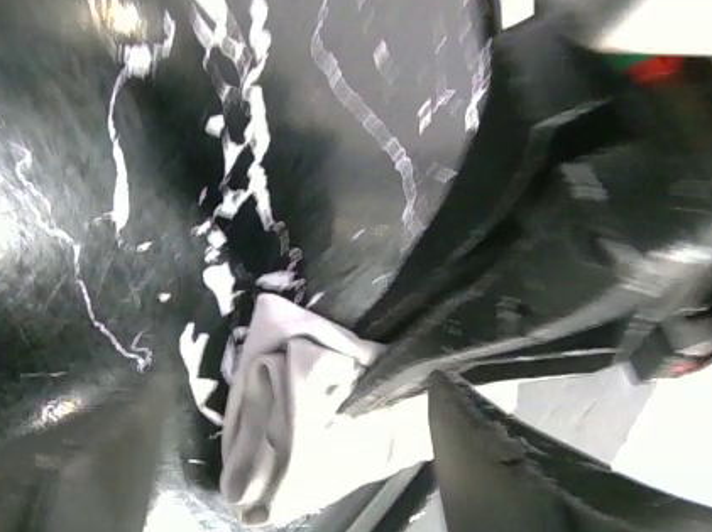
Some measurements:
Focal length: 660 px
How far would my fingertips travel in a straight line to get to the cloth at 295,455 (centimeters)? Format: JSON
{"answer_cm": 3.2}
